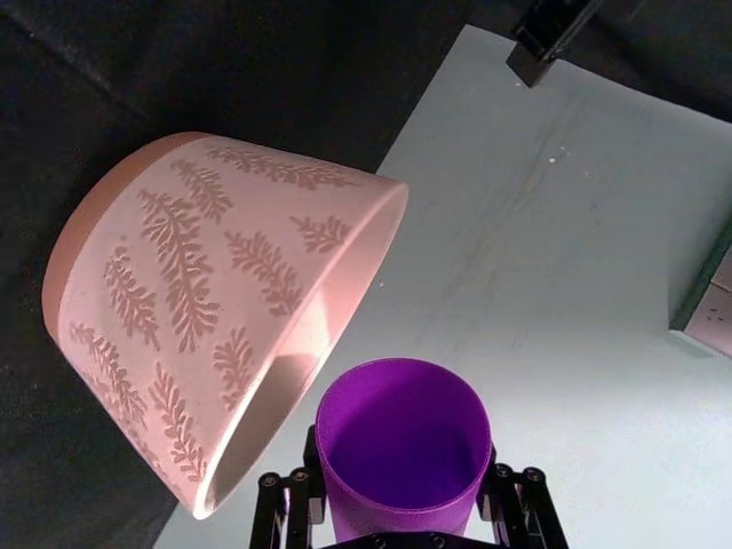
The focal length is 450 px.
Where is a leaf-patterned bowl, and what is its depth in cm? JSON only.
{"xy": [212, 269], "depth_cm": 11.4}
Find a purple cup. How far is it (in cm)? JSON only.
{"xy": [403, 429], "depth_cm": 16.6}
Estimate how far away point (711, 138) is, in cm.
72.3
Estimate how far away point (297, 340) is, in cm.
22.6
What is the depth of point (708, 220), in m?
0.715
